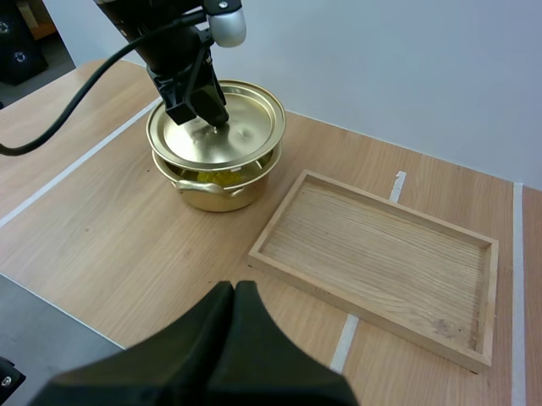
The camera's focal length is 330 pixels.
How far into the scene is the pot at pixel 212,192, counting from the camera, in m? 0.352 metres
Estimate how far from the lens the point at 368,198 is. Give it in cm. 43.8 centimetres
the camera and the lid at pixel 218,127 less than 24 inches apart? yes
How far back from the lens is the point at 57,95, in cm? 61.0 centimetres
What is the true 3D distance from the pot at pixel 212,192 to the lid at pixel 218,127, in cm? 9.6 centimetres
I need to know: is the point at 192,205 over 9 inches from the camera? yes
